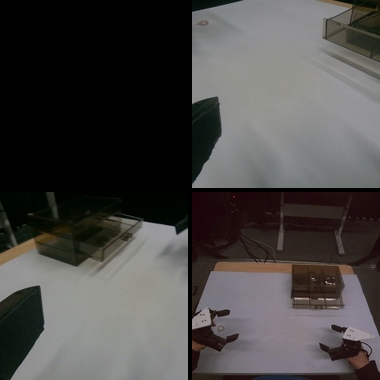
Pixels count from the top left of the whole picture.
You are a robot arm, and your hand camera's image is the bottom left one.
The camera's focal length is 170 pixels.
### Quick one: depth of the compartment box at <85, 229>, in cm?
39.8 cm

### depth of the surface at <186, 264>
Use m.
0.396 m

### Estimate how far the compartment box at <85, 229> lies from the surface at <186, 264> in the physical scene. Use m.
0.258 m

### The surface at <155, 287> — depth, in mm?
341 mm

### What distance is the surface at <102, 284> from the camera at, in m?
0.359 m

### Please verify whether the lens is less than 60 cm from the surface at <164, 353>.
yes

